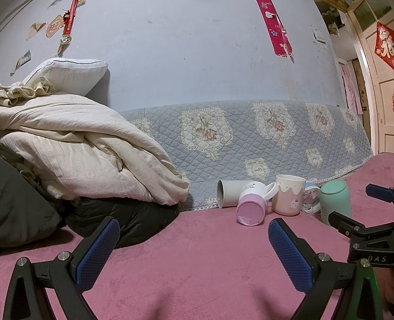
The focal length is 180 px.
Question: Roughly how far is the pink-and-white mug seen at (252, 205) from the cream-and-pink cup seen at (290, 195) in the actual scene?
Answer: About 11.1cm

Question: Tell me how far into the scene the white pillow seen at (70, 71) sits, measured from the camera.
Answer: About 38.8cm

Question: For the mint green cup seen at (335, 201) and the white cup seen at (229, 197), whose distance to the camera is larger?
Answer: The white cup

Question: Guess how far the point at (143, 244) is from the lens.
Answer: About 29.2cm

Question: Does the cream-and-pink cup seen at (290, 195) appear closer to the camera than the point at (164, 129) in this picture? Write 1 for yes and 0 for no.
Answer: 1

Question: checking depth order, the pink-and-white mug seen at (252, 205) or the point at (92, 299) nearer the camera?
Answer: The point at (92, 299)

